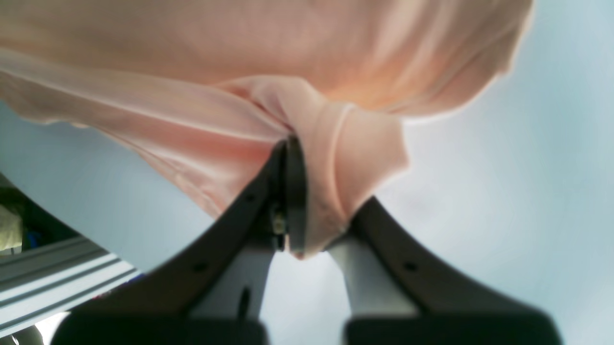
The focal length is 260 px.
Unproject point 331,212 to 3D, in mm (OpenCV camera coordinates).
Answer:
(8, 13, 88)

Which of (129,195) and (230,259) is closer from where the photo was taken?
(230,259)

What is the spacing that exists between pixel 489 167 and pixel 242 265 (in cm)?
17.9

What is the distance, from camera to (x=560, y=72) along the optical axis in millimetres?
158

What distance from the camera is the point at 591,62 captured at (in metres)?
0.153

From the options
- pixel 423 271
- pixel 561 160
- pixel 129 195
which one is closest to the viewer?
pixel 423 271

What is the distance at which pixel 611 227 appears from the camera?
0.535 feet

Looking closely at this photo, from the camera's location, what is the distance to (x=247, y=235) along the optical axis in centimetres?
7.0

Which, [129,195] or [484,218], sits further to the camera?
[129,195]

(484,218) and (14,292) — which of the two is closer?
(484,218)

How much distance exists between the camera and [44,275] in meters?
0.295

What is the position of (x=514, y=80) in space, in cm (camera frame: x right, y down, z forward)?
(13.1, -5.8, 16.5)

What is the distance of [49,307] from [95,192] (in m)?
0.164

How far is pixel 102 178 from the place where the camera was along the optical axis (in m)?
0.276

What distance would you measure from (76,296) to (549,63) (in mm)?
529

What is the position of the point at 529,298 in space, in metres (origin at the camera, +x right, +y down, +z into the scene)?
(0.153, 0.087, 0.180)

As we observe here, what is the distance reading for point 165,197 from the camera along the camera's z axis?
0.257 metres

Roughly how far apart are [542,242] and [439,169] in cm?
8.2

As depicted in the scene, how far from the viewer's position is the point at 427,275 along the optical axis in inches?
2.26

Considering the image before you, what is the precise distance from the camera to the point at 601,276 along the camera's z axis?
0.548ft

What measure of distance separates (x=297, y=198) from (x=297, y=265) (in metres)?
0.149

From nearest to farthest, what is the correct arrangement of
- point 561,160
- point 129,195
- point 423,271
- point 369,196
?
point 423,271 → point 369,196 → point 561,160 → point 129,195

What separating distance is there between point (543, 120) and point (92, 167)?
39.6 centimetres
